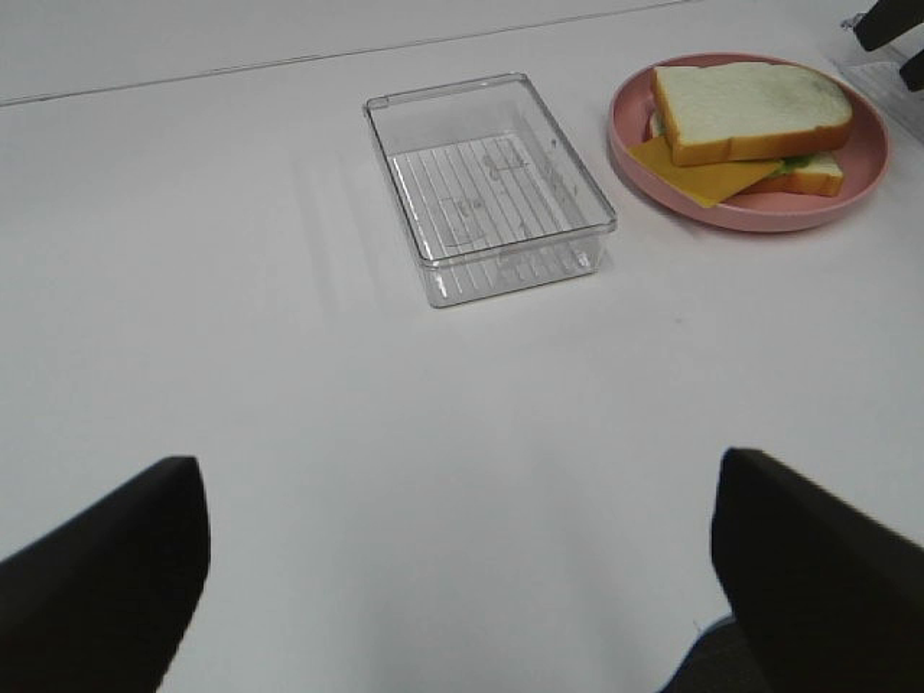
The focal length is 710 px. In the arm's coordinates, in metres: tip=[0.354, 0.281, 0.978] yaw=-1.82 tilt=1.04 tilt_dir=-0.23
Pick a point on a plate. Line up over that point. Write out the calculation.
Plate: at (751, 217)
Spot straight below the gripper: below the image
Gap right in the image: about 0.201 m
Gap up in the image: about 0.313 m
Image right, in the arm's axes = (cos(yaw), sin(yaw)) = (cos(-1.82), sin(-1.82)) = (-0.247, -0.969)
Image up, in the arm's axes = (-sin(yaw), cos(yaw)) = (0.969, -0.247)
Move = gap right * image right + gap up * image up = 0.201 * (-0.247, -0.969) + 0.313 * (0.969, -0.247) = (0.254, -0.272) m
New position = tip + move = (0.354, 0.281) + (0.254, -0.272) = (0.608, 0.009) m
Length of the move = sqrt(0.254^2 + (-0.272)^2) = 0.372 m
Already lined up (within 0.02 m)? 0.372 >= 0.02, so no
